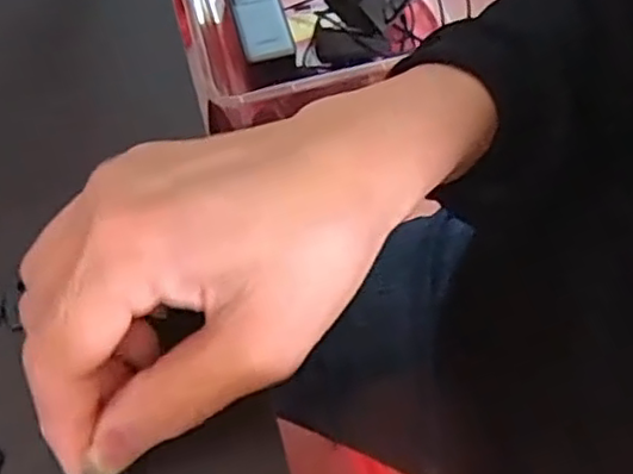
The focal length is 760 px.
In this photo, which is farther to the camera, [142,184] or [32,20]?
[32,20]

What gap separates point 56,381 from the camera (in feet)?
0.689

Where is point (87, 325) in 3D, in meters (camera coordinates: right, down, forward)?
(-0.060, 0.022, 0.204)

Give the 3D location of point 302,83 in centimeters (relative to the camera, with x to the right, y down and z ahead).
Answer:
(-1.2, -12.9, 61.4)

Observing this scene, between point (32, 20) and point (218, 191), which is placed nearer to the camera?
point (218, 191)

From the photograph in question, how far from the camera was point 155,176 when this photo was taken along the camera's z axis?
21.0 centimetres

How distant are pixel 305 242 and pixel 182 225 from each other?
1.38 inches

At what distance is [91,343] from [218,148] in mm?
65

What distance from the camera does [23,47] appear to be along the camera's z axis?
745 mm

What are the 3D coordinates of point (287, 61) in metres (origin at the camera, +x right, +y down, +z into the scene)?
(-0.030, -0.180, 0.749)

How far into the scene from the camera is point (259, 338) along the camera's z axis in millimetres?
215

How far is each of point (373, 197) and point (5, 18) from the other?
2.005 ft

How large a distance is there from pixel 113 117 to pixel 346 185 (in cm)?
70.8

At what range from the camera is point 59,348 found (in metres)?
0.205

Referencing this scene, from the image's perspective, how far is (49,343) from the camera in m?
0.205

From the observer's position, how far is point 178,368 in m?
0.220

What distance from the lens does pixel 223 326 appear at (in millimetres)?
216

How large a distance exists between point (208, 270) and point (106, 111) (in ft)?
2.322

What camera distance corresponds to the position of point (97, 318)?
0.670ft

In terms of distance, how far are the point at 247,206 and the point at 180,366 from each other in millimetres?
50

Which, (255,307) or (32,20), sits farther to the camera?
(32,20)
